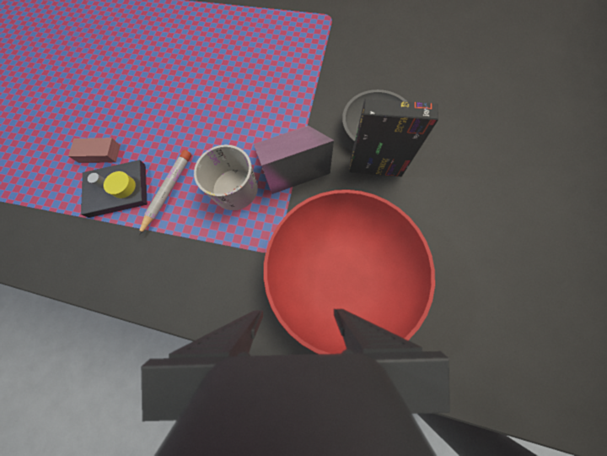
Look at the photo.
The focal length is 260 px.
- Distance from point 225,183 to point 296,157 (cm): 11 centimetres
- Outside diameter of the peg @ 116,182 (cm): 3 centimetres
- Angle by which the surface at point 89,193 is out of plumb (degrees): 90°
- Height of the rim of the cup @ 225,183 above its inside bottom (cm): 4 centimetres
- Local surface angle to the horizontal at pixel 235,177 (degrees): 0°
